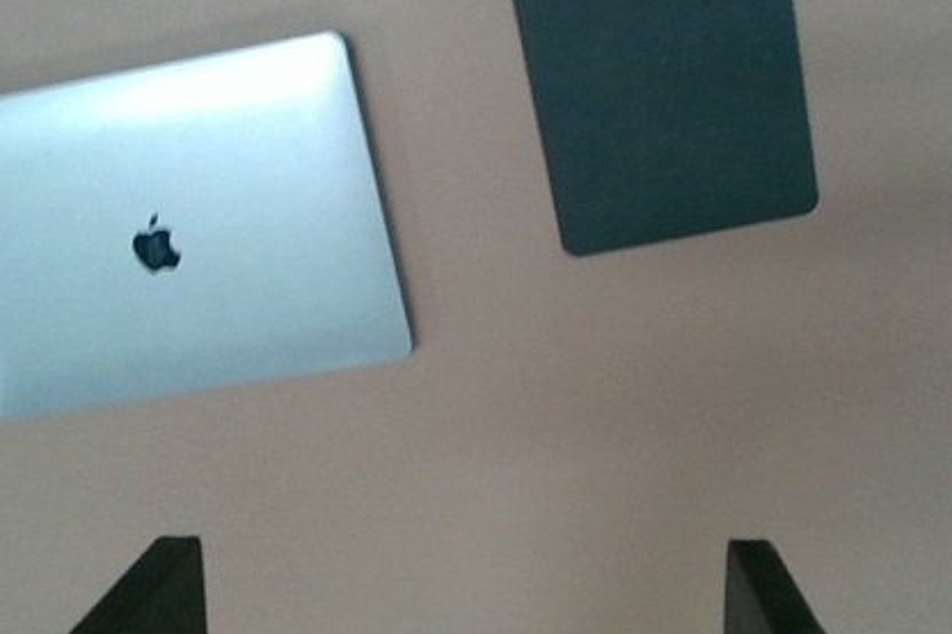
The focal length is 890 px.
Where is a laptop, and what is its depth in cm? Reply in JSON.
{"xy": [159, 230], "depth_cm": 56.8}
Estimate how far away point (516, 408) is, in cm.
60.3
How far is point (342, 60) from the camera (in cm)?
53.4
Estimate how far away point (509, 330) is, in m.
0.59
